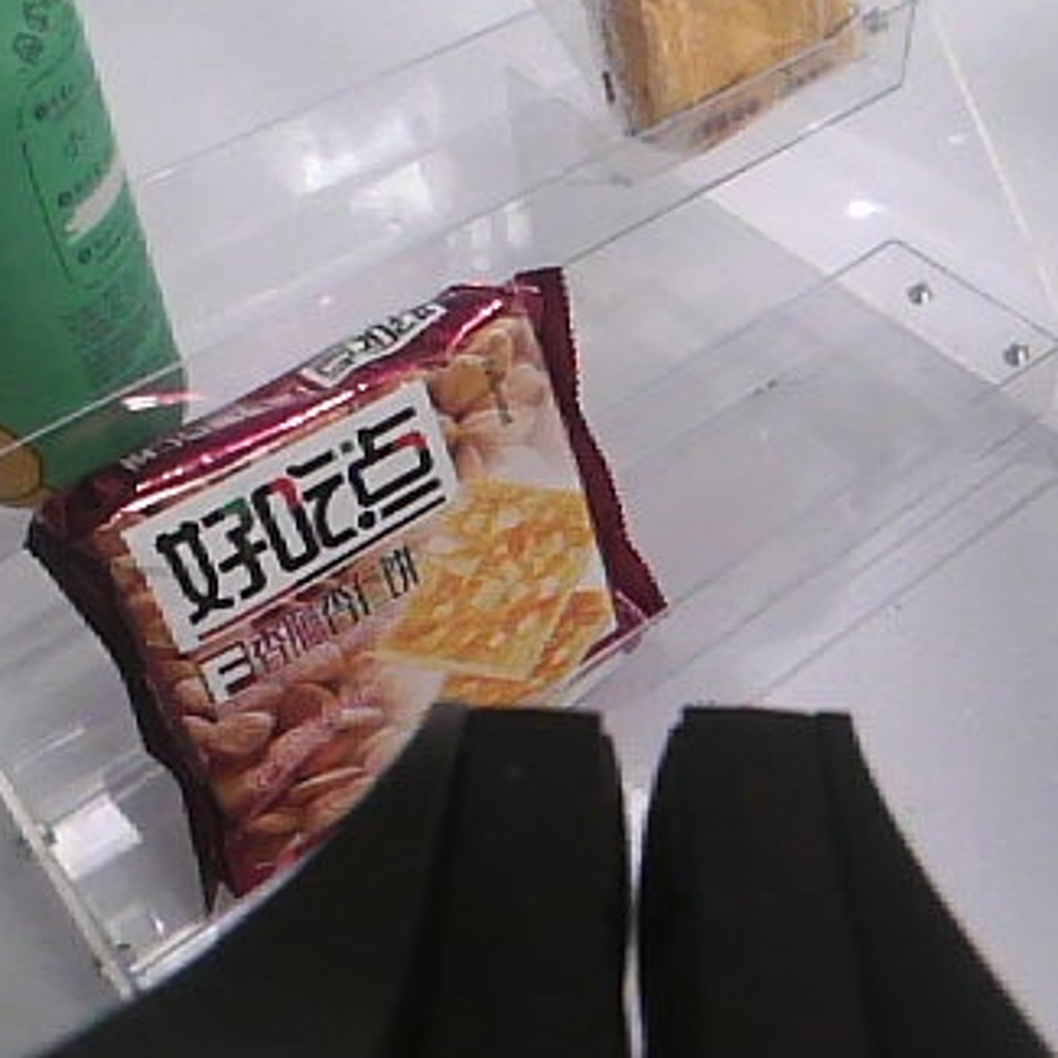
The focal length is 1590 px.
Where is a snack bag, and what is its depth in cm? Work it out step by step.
Pixel: (375, 542)
Endpoints: (134, 701), (596, 453)
Apparent span = sqrt((596 - 134)^2 + (701 - 453)^2) = 524 px
Actual span: about 13.5 cm
Distance = focal length * actual span / apparent span = 1590 * 13.5 / 524 = 41.0 cm
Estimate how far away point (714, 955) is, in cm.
8.5
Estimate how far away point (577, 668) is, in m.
0.452
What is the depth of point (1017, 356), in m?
0.574
